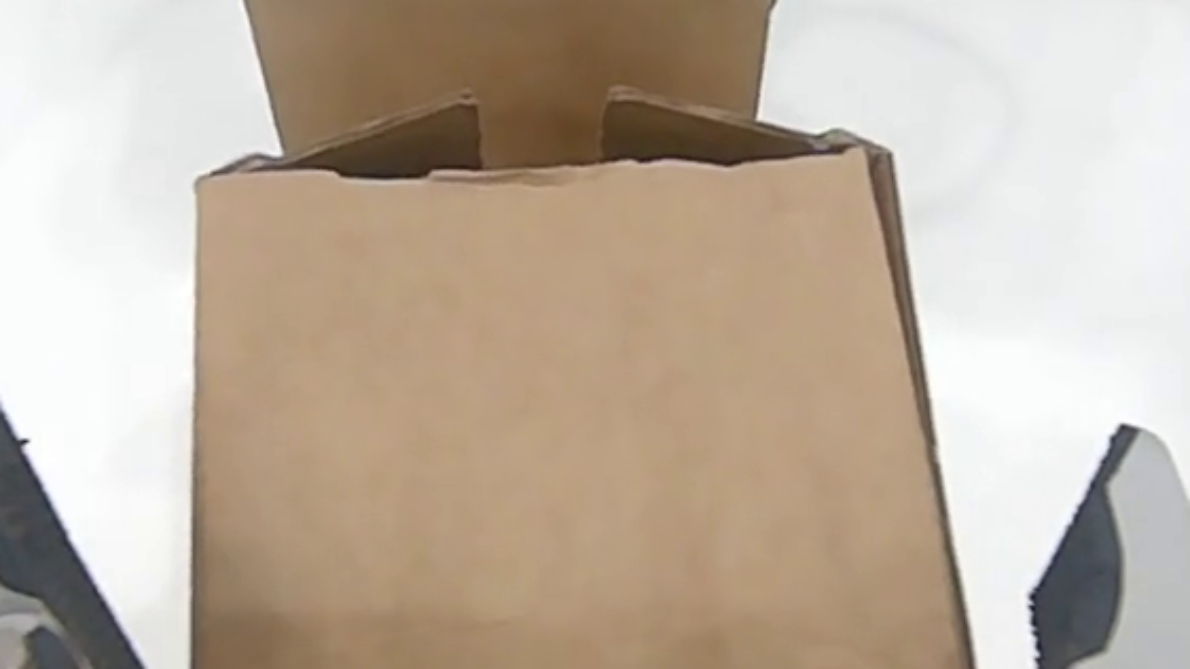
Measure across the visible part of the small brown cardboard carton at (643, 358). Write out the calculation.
True size ≈ 8.5 cm
Edges: (196, 407), (914, 329)
Size in the image = sqrt((914 - 196)^2 + (407 - 329)^2) = 722 px
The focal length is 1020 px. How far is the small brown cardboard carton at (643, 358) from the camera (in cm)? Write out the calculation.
Distance = focal length * true size / size in the image = 1020 * 8.5 / 722 = 12.0 cm
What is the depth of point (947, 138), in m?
0.24
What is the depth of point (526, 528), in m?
0.11
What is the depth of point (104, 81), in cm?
23.7
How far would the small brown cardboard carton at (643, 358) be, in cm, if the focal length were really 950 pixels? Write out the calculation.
Distance = focal length * true size / size in the image = 950 * 8.5 / 722 = 11.2 cm
